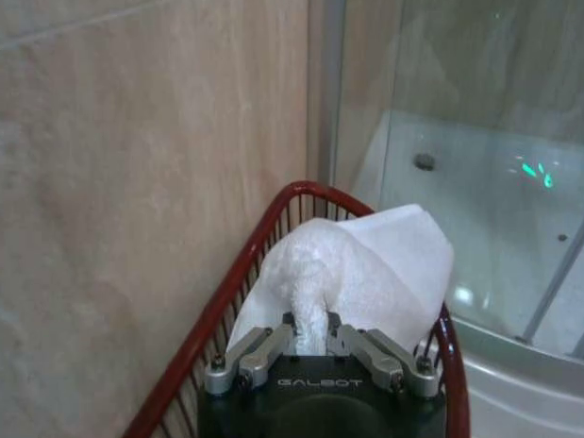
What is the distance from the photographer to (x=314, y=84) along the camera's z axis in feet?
1.395

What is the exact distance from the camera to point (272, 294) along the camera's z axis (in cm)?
19.2

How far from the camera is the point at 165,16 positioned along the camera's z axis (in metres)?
0.203

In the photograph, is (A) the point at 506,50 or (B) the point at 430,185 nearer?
(A) the point at 506,50

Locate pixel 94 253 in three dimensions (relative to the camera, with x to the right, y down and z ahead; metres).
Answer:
(-0.123, 0.016, 0.191)

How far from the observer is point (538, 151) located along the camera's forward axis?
14.79 inches

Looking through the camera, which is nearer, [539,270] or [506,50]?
[506,50]

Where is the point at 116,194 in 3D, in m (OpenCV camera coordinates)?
(-0.113, -0.012, 0.196)

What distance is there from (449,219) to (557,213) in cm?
12.8

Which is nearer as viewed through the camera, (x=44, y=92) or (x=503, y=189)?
(x=44, y=92)

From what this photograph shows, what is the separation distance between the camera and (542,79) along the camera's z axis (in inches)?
13.62

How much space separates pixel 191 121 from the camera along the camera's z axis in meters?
0.246

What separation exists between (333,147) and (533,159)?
0.256 meters

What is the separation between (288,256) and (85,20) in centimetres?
14.5

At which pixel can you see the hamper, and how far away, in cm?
(272, 227), 37.7 cm

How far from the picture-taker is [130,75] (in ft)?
0.618

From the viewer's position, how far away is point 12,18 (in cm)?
13.3

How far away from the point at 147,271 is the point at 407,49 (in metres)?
0.354
